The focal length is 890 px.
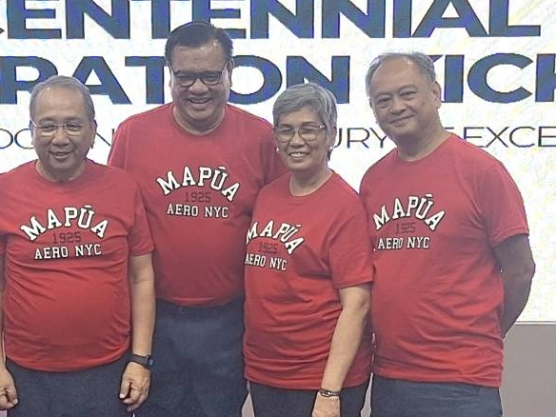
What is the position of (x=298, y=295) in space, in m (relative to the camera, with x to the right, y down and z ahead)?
(0.05, 0.23, 2.32)

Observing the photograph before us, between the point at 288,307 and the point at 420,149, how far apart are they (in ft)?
1.76

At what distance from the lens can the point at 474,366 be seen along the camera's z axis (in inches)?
89.3

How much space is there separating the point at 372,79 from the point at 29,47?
1824mm

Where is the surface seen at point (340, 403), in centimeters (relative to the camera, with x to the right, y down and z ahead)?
(16, 51, 234)

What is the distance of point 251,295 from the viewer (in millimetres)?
2397

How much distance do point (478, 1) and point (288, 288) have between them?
1.90 metres

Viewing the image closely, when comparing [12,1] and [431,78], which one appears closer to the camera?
[431,78]

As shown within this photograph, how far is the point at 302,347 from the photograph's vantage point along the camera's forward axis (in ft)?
7.63

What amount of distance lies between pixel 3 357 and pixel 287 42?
1871 millimetres

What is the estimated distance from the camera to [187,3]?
367 centimetres

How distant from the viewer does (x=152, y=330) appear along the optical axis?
2.48 meters

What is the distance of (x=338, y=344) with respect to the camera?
2.28m

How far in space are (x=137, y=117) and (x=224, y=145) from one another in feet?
0.91

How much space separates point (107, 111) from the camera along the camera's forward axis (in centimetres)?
367

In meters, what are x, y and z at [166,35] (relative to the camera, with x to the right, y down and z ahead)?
(-0.46, -0.70, 3.67)

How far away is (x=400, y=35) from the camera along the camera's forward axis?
3712 mm

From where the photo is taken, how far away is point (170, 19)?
3.67m

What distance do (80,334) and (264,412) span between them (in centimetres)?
54

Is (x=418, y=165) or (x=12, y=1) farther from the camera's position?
(x=12, y=1)
